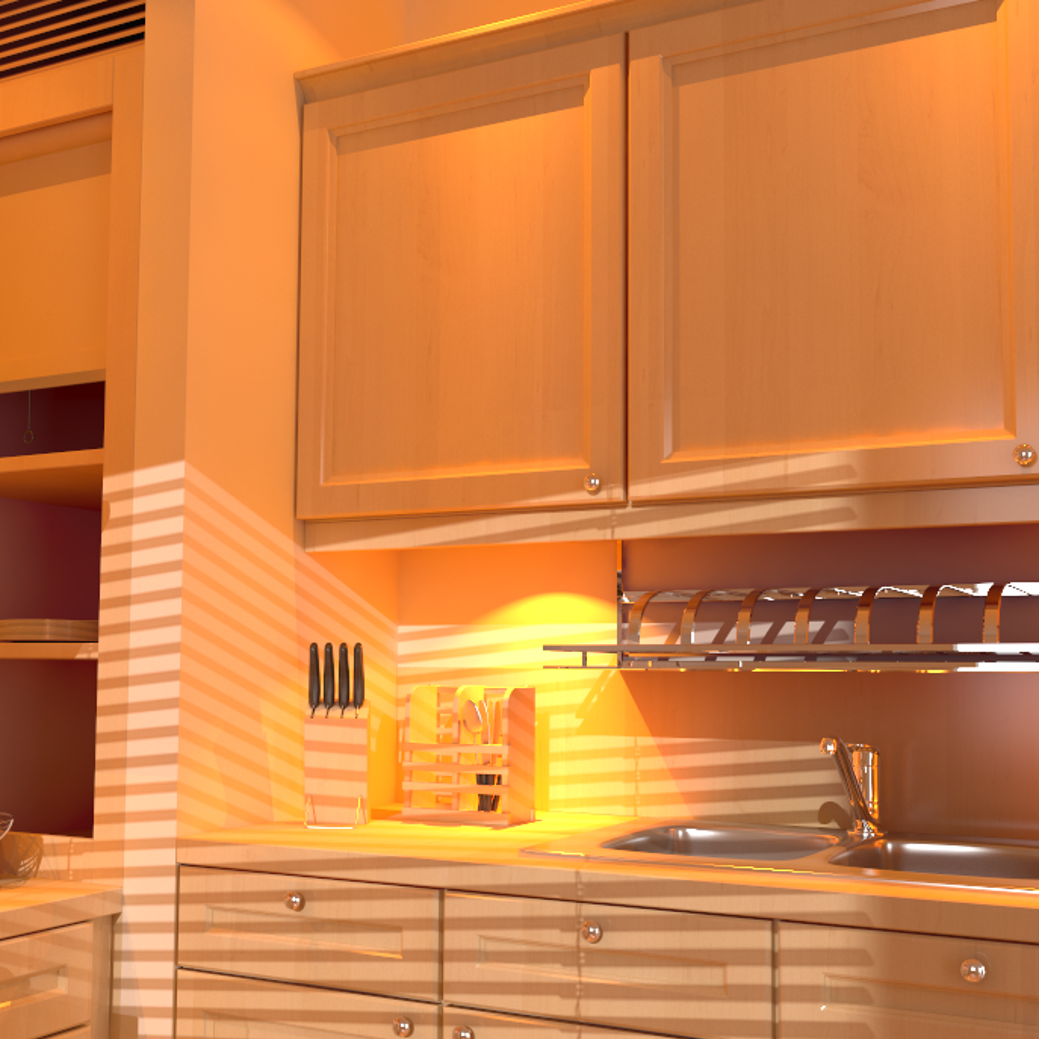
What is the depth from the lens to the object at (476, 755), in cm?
223.7
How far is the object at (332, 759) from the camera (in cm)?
216.6
